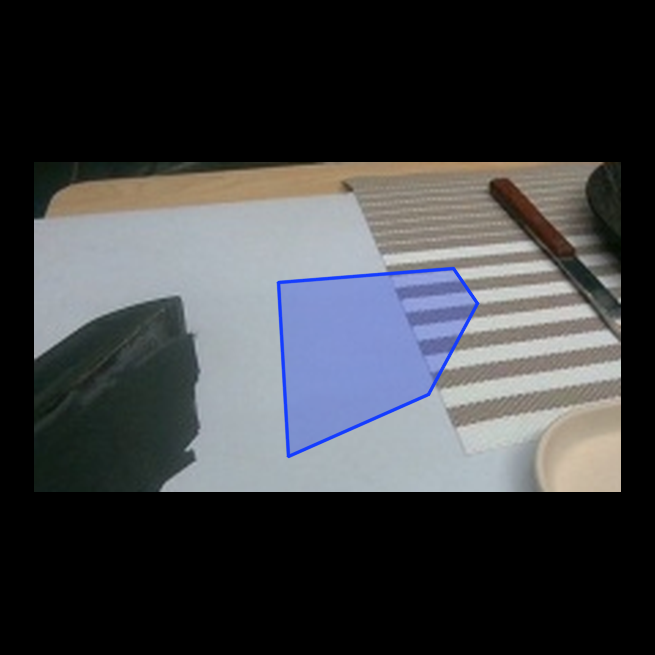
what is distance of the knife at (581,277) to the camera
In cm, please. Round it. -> 31 centimetres
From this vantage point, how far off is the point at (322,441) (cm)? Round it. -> 24 centimetres
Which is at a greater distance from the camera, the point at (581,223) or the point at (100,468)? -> the point at (581,223)
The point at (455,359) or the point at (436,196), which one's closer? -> the point at (455,359)
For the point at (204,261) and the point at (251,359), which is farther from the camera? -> the point at (204,261)
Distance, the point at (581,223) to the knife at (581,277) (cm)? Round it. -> 7 centimetres
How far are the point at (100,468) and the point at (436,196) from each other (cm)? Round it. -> 36 centimetres
